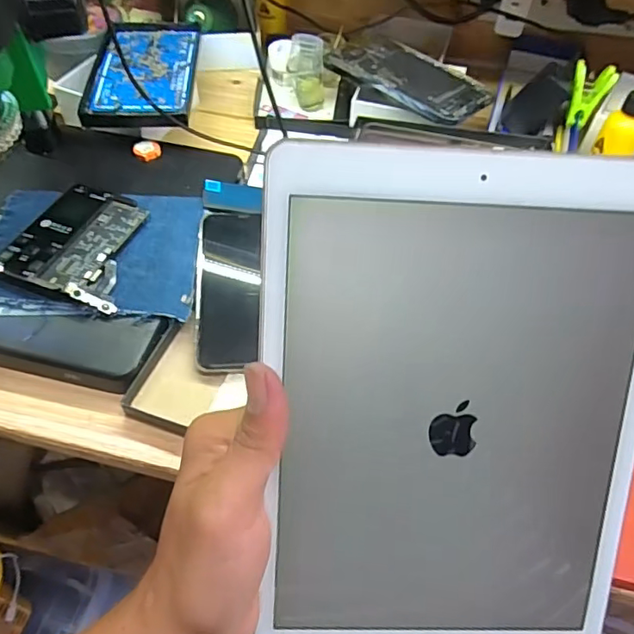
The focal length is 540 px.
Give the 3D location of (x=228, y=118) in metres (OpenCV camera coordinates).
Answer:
(-0.094, -0.212, 0.573)

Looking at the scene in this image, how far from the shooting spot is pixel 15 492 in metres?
0.752

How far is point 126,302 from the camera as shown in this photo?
1.291ft

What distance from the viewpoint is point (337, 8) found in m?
0.681

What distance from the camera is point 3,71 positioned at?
0.985 ft

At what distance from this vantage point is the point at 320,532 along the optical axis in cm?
31.7

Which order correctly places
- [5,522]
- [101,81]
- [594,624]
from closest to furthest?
[594,624] → [101,81] → [5,522]

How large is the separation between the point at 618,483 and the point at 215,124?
1.612 ft

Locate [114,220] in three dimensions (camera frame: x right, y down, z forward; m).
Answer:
(-0.162, -0.077, 0.430)

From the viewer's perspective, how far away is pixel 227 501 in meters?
0.201

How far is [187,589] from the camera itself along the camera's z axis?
203 mm

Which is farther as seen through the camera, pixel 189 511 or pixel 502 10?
pixel 502 10

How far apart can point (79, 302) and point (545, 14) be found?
0.532 m

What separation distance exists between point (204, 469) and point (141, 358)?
0.591 ft

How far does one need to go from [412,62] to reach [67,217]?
1.165 feet

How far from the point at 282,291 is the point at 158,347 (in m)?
0.200

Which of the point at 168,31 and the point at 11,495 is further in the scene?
the point at 11,495

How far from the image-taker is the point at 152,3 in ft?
2.031

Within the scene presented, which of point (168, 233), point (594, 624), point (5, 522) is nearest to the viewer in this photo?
point (594, 624)

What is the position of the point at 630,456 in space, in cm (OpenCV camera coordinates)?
(13.9, 6.2, 23.8)

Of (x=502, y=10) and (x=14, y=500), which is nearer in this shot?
(x=502, y=10)

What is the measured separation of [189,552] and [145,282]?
248 millimetres

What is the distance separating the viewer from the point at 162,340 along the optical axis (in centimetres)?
38.9
